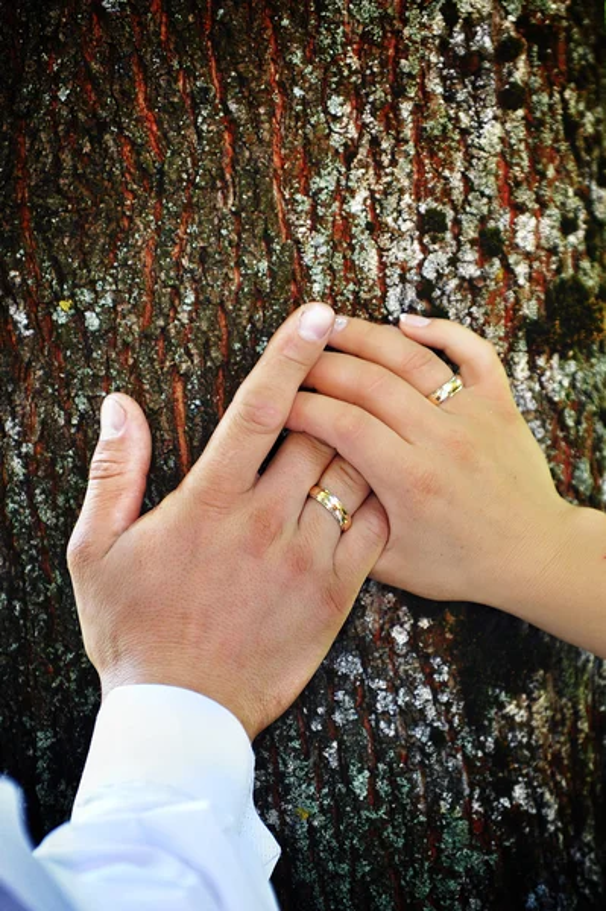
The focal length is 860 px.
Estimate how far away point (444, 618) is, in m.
0.441
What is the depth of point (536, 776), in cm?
45.2
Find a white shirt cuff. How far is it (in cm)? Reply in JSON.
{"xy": [175, 756], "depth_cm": 36.3}
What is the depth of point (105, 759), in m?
0.365
